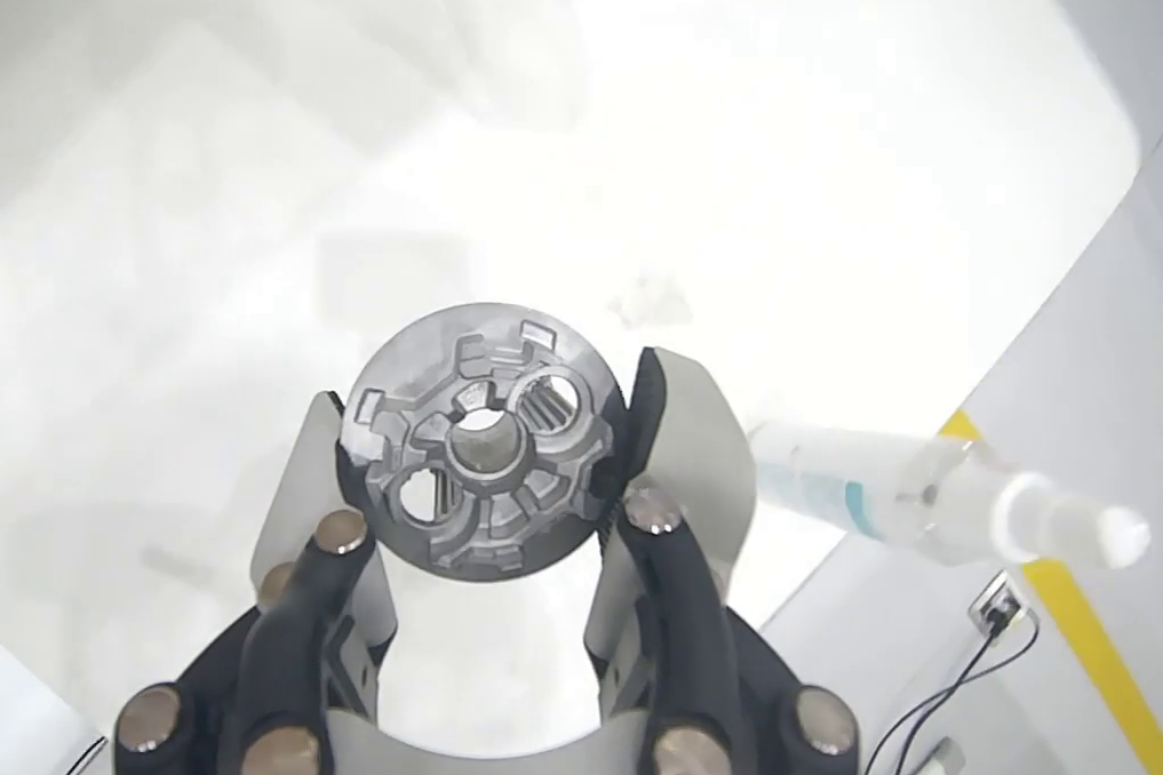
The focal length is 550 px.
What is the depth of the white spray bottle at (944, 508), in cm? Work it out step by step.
Real span ≈ 3.9 cm
Endpoints: (929, 558), (966, 440)
Span in the image = sqrt((966 - 929)^2 + (558 - 440)^2) = 124 px
Distance from the camera = focal length * real span / span in the image = 550 * 3.9 / 124 = 17.3 cm
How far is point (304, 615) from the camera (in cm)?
7.3
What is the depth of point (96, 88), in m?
0.22
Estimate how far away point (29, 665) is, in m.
0.21
